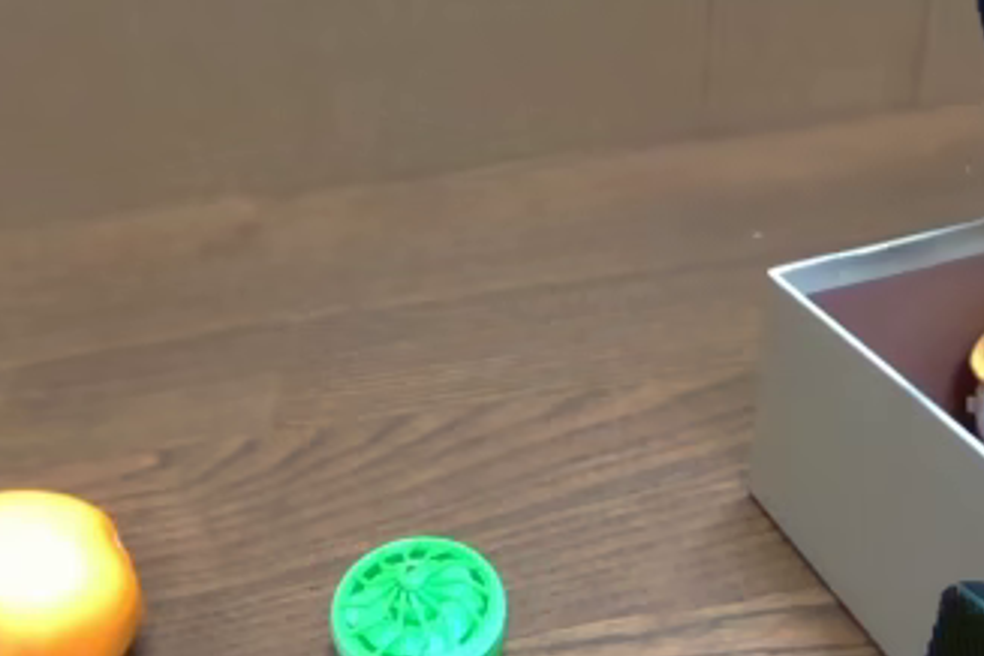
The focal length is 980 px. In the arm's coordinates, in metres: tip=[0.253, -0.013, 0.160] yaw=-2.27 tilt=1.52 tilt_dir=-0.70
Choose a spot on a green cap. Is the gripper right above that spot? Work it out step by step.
Green cap: pixel (416, 597)
Where the gripper would land: below the picture
Error right in the picture ~ -0.022 m
Error up in the picture ~ 0.135 m
Picture right, in the arm's axes = (cos(yaw), sin(yaw)) = (cos(-2.27), sin(-2.27)) = (-0.644, -0.765)
Picture up, in the arm's axes = (-sin(yaw), cos(yaw)) = (0.765, -0.644)
Move = error right * picture right + error up * picture up = -0.022 * (-0.644, -0.765) + 0.135 * (0.765, -0.644) = (0.117, -0.070) m
New position = tip + move = (0.253, -0.013) + (0.117, -0.070) = (0.370, -0.083) m
Length of the move = sqrt(0.117**2 + (-0.070)**2) = 0.136 m
Lined up (within 0.02 m)? 0.136 >= 0.02, so no
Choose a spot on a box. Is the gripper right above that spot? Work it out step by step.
Box: pixel (898, 504)
Where the gripper would land: below the picture
Error right in the picture ~ 0.109 m
Error up in the picture ~ 0.131 m
Picture right, in the arm's axes = (cos(yaw), sin(yaw)) = (cos(-2.27), sin(-2.27)) = (-0.644, -0.765)
Picture up, in the arm's axes = (-sin(yaw), cos(yaw)) = (0.765, -0.644)
Move = error right * picture right + error up * picture up = 0.109 * (-0.644, -0.765) + 0.131 * (0.765, -0.644) = (0.030, -0.168) m
New position = tip + move = (0.253, -0.013) + (0.030, -0.168) = (0.283, -0.181) m
Length of the move = sqrt(0.030**2 + (-0.168)**2) = 0.171 m
Lined up (within 0.02 m)? 0.171 >= 0.02, so no
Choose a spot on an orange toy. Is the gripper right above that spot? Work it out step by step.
Orange toy: pixel (28, 540)
Where the gripper would land: below the picture
Error right in the picture ~ -0.129 m
Error up in the picture ~ 0.133 m
Picture right, in the arm's axes = (cos(yaw), sin(yaw)) = (cos(-2.27), sin(-2.27)) = (-0.644, -0.765)
Picture up, in the arm's axes = (-sin(yaw), cos(yaw)) = (0.765, -0.644)
Move = error right * picture right + error up * picture up = -0.129 * (-0.644, -0.765) + 0.133 * (0.765, -0.644) = (0.185, 0.013) m
New position = tip + move = (0.253, -0.013) + (0.185, 0.013) = (0.438, 0.000) m
Length of the move = sqrt(0.185**2 + 0.013**2) = 0.185 m
Lined up (within 0.02 m)? 0.185 >= 0.02, so no
